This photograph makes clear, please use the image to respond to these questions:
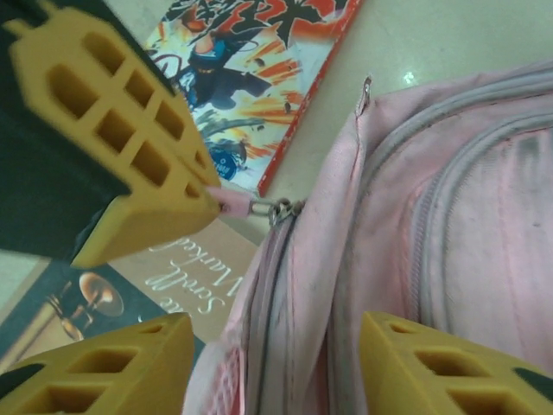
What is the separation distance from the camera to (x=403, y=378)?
0.064 meters

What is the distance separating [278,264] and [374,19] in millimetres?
248

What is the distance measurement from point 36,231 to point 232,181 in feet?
0.492

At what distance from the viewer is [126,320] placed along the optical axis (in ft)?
0.676

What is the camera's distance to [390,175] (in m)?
0.126

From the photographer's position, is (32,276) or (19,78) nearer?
(19,78)

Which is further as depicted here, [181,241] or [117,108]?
[181,241]

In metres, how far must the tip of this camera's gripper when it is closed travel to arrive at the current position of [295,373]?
0.017

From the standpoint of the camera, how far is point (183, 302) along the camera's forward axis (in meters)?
0.205

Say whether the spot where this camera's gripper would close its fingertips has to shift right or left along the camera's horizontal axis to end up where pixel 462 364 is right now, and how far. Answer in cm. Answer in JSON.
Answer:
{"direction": "right", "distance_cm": 3.8}

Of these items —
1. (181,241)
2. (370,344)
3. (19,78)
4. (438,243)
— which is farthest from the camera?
(181,241)

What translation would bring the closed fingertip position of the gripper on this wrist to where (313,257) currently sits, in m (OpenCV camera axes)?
(0.011, -0.019, 0.006)

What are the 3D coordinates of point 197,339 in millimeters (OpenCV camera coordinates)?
(-45, 78, 197)

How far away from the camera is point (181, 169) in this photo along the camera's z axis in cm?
9.5

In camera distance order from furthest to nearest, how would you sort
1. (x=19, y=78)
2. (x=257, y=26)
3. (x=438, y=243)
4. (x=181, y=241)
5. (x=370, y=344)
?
(x=257, y=26)
(x=181, y=241)
(x=438, y=243)
(x=370, y=344)
(x=19, y=78)

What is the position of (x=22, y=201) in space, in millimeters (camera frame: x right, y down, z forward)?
(-54, -1, 72)

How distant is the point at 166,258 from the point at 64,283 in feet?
0.232

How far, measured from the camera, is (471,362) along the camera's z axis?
67 mm

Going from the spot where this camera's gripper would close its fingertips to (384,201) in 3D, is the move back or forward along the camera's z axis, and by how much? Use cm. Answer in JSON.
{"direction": "forward", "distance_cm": 3.0}

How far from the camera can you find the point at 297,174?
0.236 metres

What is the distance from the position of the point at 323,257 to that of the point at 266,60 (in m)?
0.200

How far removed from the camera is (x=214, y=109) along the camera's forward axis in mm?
248

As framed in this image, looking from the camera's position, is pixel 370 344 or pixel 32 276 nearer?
pixel 370 344

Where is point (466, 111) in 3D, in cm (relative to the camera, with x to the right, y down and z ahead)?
(7.4, -3.6, 13.1)

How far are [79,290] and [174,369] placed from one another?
0.559ft

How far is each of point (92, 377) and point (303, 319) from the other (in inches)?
2.16

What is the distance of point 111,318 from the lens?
20.8 centimetres
